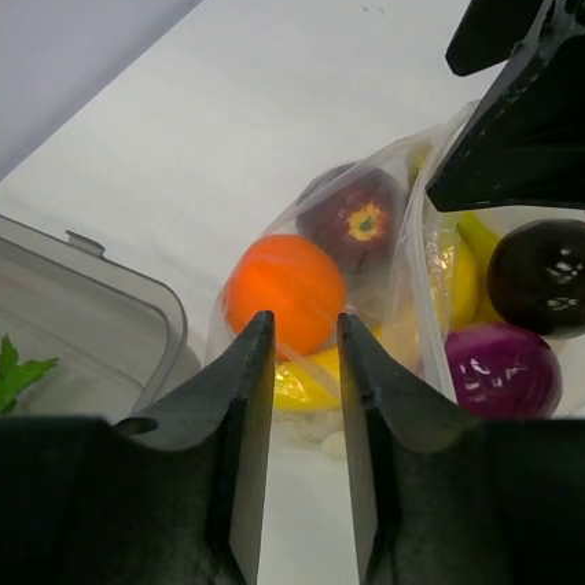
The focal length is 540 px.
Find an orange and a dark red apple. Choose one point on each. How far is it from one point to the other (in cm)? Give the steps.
Orange: at (286, 276), depth ≈ 30.1 cm
Dark red apple: at (353, 224), depth ≈ 32.6 cm
Gap across the image ≈ 5.0 cm
Depth gap = 32.6 − 30.1 = 2.5 cm
Straight-line distance = √(gap across the image² + depth gap²) = √(5.0² + 2.5²) = 5.6 cm
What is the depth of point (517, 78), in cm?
13.3
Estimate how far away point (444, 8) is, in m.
0.517
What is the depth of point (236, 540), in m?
0.082
